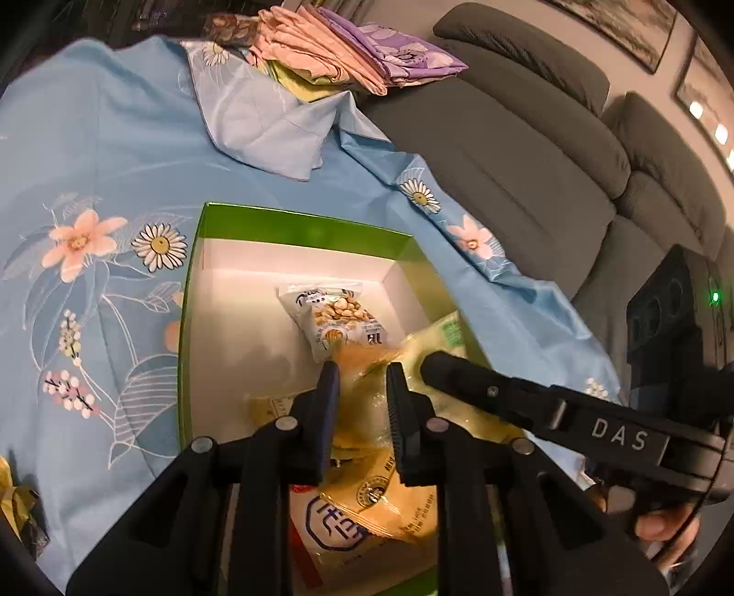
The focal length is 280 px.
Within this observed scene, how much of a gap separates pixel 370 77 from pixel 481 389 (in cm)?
55.8

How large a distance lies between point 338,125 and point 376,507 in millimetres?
518

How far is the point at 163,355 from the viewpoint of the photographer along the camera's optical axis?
0.159m

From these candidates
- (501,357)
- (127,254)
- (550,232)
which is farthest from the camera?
(550,232)

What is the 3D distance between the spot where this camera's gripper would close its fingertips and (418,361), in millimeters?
26

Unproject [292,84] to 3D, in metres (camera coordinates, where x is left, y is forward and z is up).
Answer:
(0.138, 0.394, 0.399)

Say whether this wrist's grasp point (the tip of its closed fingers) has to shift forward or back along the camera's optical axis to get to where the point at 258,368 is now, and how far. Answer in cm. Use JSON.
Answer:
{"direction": "forward", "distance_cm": 5.6}

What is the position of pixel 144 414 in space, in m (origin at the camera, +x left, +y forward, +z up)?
(0.143, 0.127, -0.073)

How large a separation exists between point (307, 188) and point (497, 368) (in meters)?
0.373

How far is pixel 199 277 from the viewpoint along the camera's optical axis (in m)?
0.203

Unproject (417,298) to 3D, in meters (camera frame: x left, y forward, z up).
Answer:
(-0.048, 0.265, 0.002)

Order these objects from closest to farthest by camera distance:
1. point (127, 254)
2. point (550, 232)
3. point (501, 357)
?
point (127, 254), point (501, 357), point (550, 232)

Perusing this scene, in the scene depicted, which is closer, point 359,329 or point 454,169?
point 359,329

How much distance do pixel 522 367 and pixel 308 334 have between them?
302 mm

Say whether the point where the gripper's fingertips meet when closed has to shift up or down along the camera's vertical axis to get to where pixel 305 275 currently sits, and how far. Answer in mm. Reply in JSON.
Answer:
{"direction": "up", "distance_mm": 58}

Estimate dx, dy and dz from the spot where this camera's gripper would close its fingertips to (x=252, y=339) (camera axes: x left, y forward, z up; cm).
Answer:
(8.6, 6.8, 0.5)

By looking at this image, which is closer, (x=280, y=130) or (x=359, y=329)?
(x=359, y=329)

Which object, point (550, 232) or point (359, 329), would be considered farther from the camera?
point (550, 232)

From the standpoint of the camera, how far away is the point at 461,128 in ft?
1.587

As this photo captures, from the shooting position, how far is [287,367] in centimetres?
19.7

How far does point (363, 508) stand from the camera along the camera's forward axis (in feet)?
0.375

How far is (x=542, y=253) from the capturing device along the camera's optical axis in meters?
0.452

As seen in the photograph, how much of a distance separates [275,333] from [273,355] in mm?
20

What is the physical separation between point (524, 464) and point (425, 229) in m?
0.417

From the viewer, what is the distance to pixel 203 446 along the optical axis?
0.208ft

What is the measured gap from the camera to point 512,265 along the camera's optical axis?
470mm

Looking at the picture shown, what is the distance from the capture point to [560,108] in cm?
46.1
